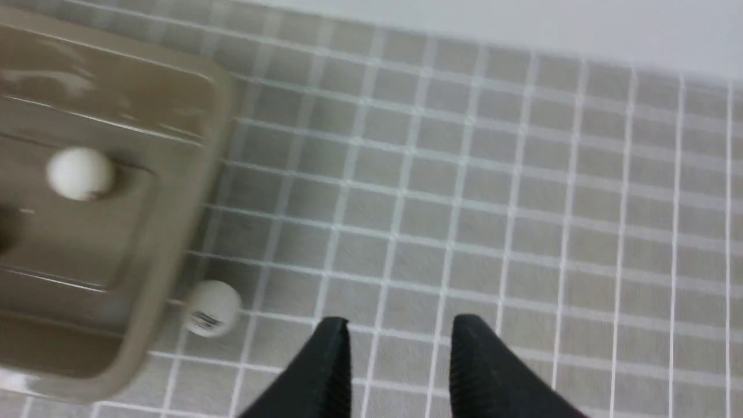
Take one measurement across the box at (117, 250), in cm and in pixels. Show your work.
Physical span ≈ 22.9 cm
Endpoints: (117, 36), (117, 393)
Span in the image = 393 − 36 = 357 px
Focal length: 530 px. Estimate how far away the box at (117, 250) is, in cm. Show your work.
Distance from the camera = focal length × physical span / span in the image = 530 × 22.9 / 357 = 34.0 cm
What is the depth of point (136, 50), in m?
0.35
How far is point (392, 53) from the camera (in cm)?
47.5
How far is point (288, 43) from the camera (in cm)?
46.9
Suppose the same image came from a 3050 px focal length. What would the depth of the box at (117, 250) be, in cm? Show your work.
Distance from the camera = focal length × physical span / span in the image = 3050 × 22.9 / 357 = 195.6 cm
